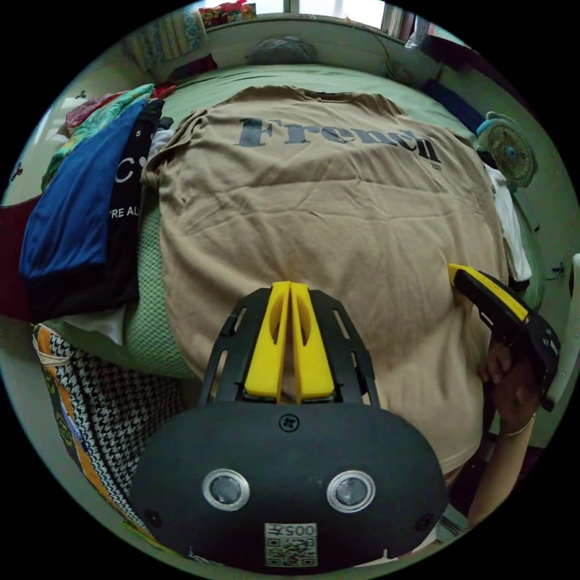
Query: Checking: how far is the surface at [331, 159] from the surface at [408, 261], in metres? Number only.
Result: 0.170
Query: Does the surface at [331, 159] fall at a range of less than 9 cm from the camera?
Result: No.
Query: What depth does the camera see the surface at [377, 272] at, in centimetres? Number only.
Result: 17.2
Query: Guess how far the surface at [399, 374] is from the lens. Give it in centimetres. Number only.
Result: 16.9
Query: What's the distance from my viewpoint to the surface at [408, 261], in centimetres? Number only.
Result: 17.3
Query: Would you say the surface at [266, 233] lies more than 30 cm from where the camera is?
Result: No.
